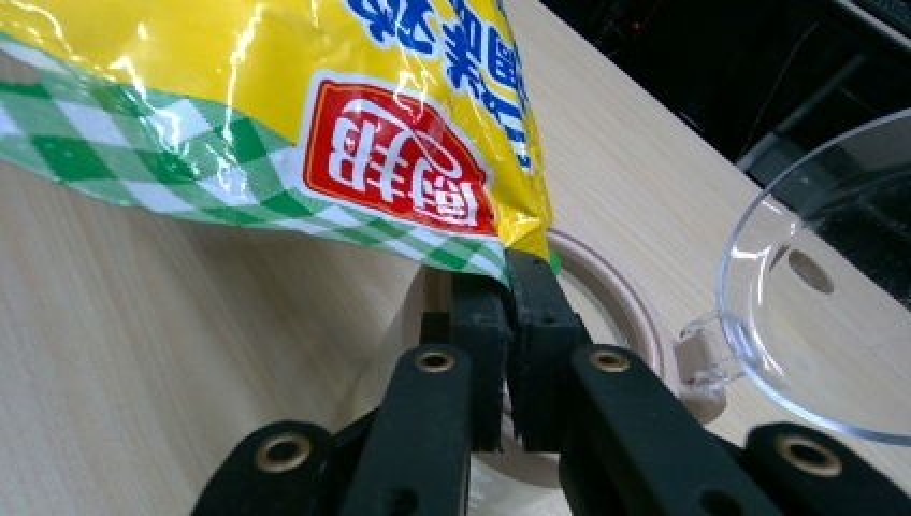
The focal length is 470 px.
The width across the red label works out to 2.1 centimetres.
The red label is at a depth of 8.2 centimetres.
